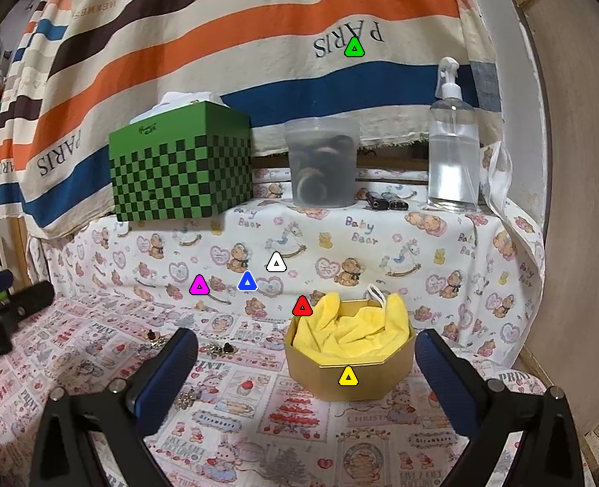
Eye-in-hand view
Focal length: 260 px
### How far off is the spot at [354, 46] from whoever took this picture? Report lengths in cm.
25.9 centimeters

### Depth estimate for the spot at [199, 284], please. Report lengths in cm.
32.7 centimeters

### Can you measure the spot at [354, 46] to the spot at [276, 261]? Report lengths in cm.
30.0 centimeters

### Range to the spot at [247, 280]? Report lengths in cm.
31.2 centimeters

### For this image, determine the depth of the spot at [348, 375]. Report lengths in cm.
18.0 centimeters

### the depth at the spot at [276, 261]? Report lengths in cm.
30.1 centimeters

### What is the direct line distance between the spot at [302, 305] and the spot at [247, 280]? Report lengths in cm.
7.5 centimeters

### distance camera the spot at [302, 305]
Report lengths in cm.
31.2 centimeters

